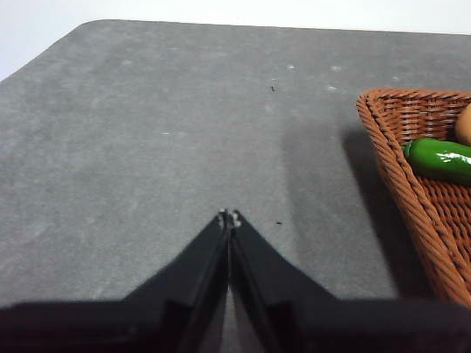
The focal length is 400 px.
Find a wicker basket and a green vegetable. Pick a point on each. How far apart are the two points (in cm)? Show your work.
Wicker basket: pixel (453, 221), depth ≈ 29.6 cm
Green vegetable: pixel (447, 160), depth ≈ 32.3 cm
Offset in the image plane ≈ 4.5 cm
Depth offset = 32.3 - 29.6 = 2.7 cm
Total distance = √(offset in the image plane² + depth offset²) = √(4.5² + 2.7²) = 5.2 cm
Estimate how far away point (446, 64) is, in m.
0.598
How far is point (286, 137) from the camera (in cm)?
40.9
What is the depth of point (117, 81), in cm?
51.4
